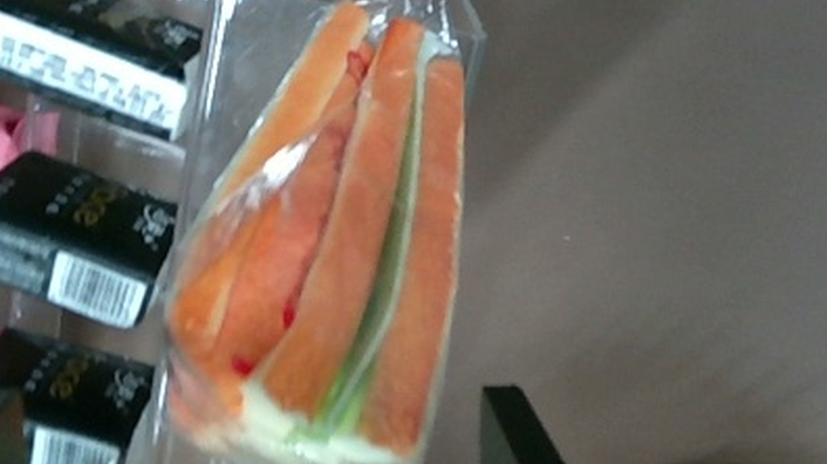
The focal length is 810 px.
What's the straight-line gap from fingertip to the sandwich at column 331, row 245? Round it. 3 centimetres
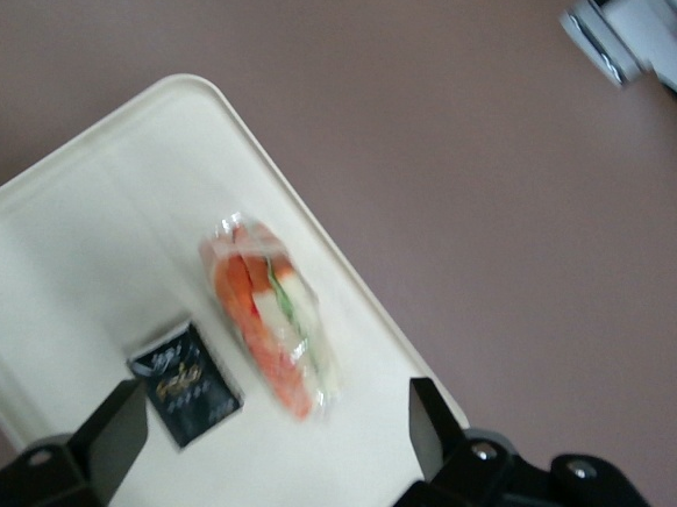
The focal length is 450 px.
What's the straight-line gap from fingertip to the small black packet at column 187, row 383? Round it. 18 centimetres
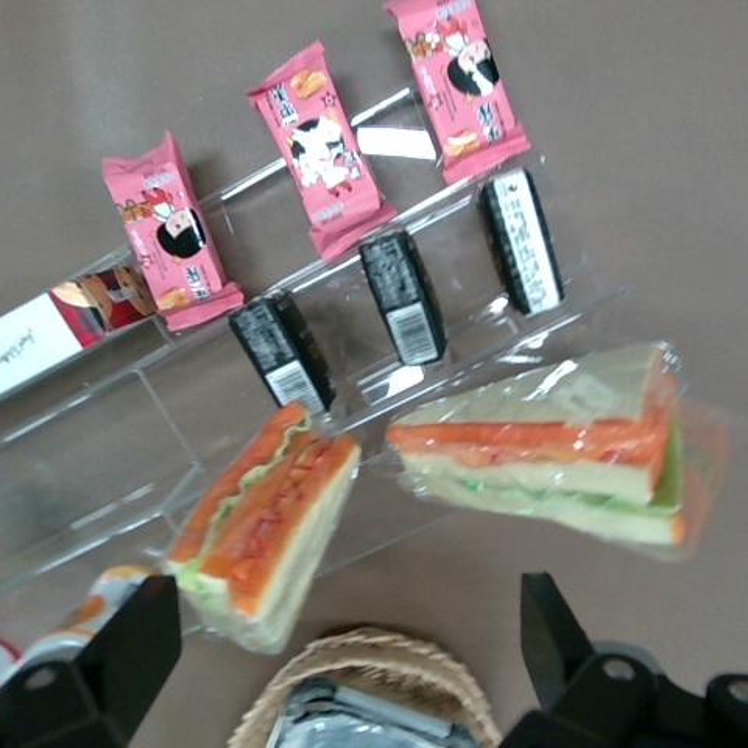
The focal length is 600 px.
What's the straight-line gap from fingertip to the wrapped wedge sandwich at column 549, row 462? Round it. 12 centimetres
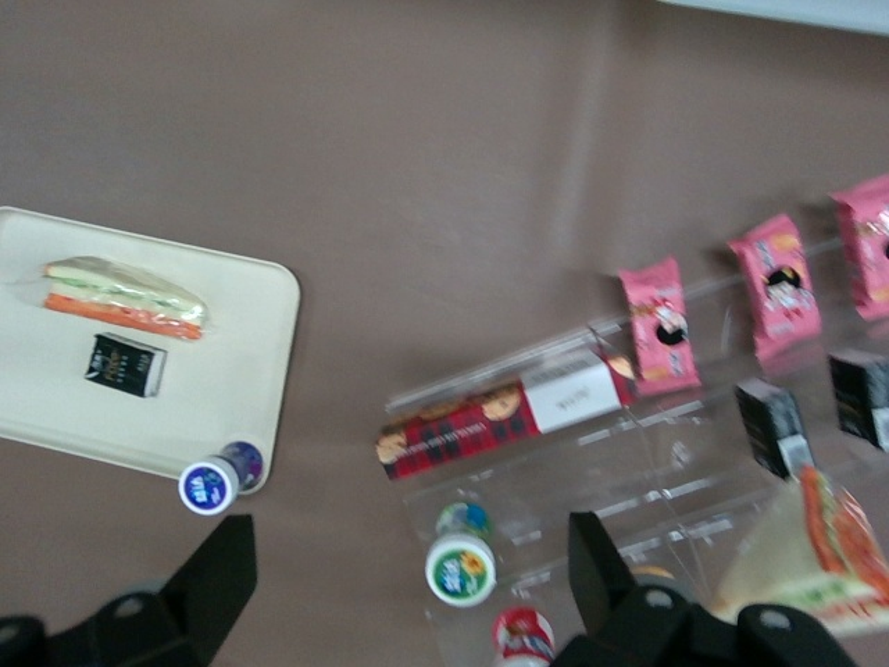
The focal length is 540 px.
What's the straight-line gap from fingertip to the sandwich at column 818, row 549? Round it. 32 centimetres
